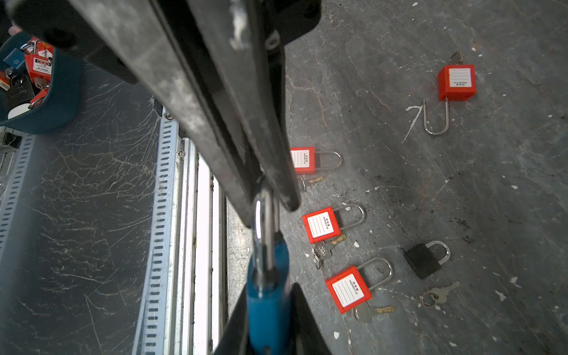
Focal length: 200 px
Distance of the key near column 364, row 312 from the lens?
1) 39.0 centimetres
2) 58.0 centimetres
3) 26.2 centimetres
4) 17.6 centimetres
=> 3
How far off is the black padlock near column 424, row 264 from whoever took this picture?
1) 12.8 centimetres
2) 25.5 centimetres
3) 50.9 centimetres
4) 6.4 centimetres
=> 2
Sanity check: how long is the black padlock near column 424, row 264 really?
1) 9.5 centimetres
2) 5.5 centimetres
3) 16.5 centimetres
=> 2
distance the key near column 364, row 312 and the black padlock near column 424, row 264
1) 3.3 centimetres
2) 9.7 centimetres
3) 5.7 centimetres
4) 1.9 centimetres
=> 2
